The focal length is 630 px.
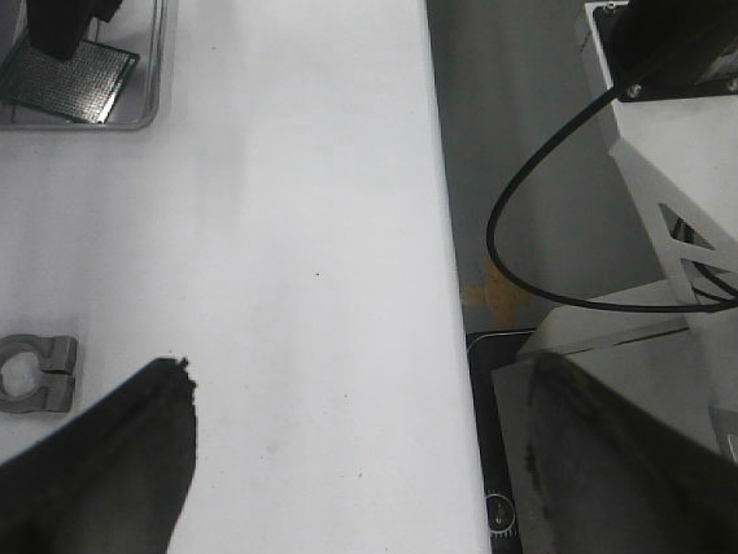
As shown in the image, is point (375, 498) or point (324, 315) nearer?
point (375, 498)

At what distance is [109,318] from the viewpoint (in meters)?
0.357

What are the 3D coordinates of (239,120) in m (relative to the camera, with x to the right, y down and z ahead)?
(-0.084, -0.101, 0.406)

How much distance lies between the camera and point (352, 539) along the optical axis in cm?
32.8

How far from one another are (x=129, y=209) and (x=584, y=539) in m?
0.342

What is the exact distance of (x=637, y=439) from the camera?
84 mm

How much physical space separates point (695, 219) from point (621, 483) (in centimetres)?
37.5

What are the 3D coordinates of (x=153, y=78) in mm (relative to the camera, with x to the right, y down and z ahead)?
(-140, -129, 408)

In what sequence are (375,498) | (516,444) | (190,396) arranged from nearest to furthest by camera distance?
1. (190,396)
2. (375,498)
3. (516,444)

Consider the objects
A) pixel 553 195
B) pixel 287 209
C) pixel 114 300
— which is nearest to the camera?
pixel 114 300

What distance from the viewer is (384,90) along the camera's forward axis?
1.382ft

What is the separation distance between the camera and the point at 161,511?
0.329ft

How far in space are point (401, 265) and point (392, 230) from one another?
2.3 cm

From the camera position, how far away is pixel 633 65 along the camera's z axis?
1.372 ft

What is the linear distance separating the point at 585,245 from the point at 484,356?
1.189 feet

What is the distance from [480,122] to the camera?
130.1cm

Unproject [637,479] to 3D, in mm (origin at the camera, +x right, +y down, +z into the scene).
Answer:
(33, 25, 81)

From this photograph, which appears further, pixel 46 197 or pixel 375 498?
pixel 46 197

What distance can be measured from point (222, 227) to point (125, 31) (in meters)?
0.159

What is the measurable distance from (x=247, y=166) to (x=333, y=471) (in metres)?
0.189

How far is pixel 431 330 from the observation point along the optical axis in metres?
0.367

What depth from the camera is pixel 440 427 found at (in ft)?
1.147
